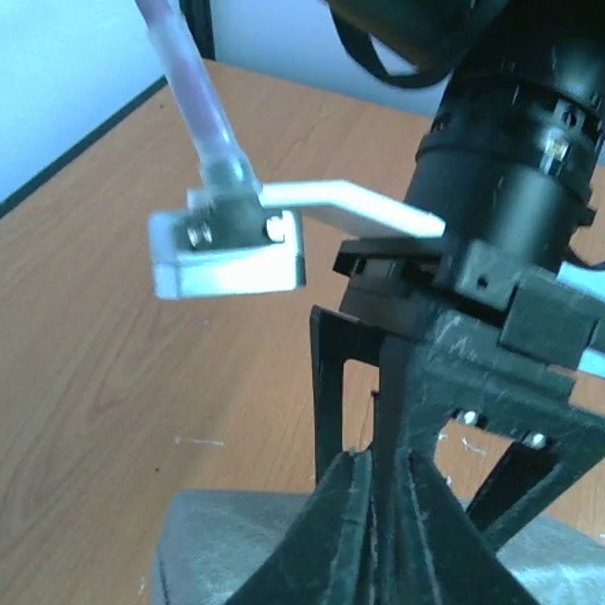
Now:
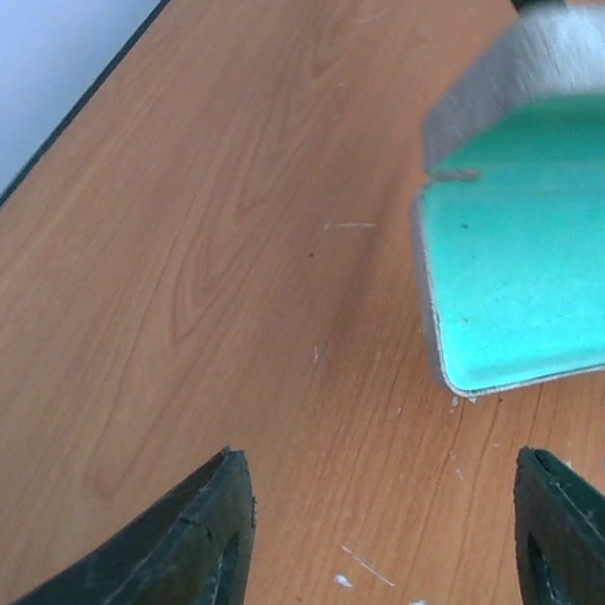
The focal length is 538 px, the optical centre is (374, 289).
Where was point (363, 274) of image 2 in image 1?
hidden
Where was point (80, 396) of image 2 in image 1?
out of view
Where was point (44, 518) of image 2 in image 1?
out of view
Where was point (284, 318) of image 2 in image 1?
[117, 538]
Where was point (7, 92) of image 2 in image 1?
out of view
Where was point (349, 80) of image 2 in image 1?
hidden
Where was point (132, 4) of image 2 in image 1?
[25, 161]
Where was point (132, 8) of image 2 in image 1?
[24, 165]
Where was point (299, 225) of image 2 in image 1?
[151, 434]
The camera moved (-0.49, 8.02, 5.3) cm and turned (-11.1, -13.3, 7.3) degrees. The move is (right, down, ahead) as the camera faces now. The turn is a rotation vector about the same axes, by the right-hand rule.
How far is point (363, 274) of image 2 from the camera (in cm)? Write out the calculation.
In image 1: hidden, so can't triangulate
Depth by eye: about 32.8 cm
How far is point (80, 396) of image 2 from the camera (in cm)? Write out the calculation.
In image 1: out of view, so can't triangulate
Depth by eye: about 31.3 cm
